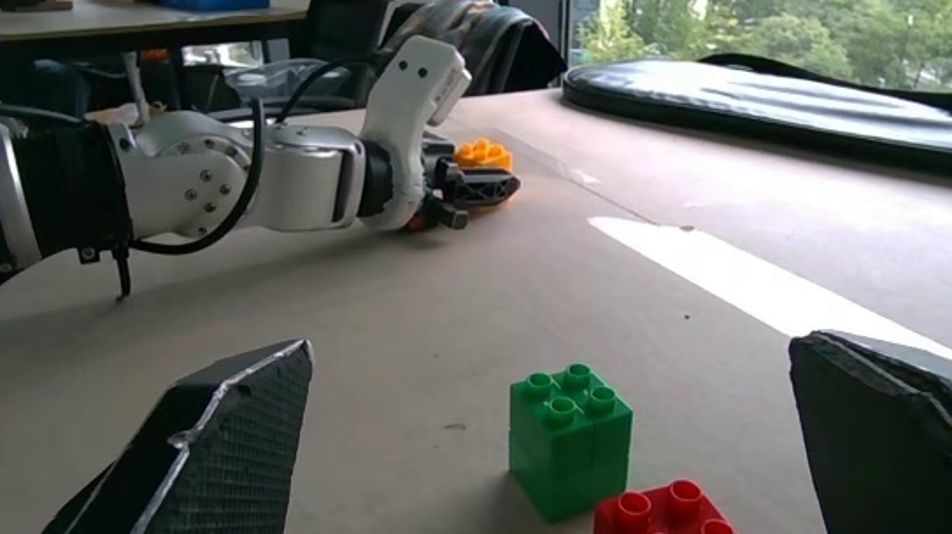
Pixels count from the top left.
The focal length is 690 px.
Input: I'd like to know the width of the green cube. Use mm.
Output: 41
Input: camera to the green cube distance pls
Use mm.
Output: 222
